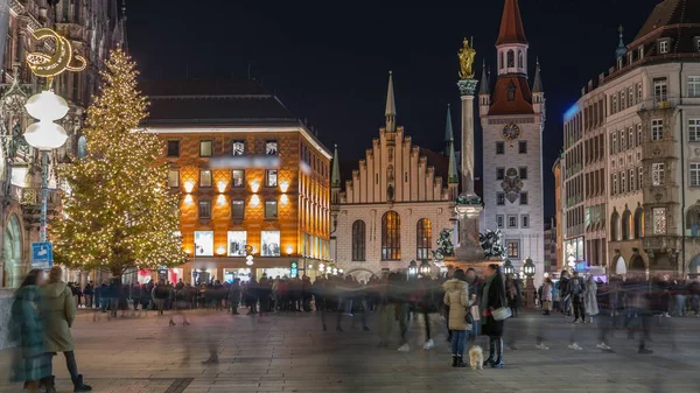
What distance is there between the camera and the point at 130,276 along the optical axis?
63.1 meters

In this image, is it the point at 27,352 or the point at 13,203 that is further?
the point at 13,203

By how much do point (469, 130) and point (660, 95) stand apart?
554 inches

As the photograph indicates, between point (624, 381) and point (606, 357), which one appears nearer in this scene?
point (624, 381)

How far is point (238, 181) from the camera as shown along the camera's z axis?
77.3 metres

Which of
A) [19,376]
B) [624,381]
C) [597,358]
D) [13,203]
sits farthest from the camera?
[13,203]

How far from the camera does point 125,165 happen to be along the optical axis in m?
45.1

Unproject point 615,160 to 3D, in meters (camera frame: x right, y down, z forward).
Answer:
(17.58, -2.40, 70.62)

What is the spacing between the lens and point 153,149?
4675 cm

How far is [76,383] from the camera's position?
13438 mm

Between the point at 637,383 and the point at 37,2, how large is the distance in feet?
125

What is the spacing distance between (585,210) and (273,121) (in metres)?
24.2

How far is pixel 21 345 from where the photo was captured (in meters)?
12.3

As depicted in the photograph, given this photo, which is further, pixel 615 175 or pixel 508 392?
pixel 615 175

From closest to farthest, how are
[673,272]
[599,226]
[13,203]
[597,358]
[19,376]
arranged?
[19,376] → [597,358] → [13,203] → [673,272] → [599,226]

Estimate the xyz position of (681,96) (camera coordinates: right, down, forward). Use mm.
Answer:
(19718, -5961, 63344)

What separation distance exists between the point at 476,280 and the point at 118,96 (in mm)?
28115

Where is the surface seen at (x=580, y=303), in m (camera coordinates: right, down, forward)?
(6.93, 3.23, 32.06)

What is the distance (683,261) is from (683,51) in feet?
41.2

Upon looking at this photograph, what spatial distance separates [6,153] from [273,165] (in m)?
38.0

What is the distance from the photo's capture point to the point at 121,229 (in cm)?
4491

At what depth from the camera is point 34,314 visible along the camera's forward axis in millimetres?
12445

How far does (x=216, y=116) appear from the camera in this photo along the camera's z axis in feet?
258
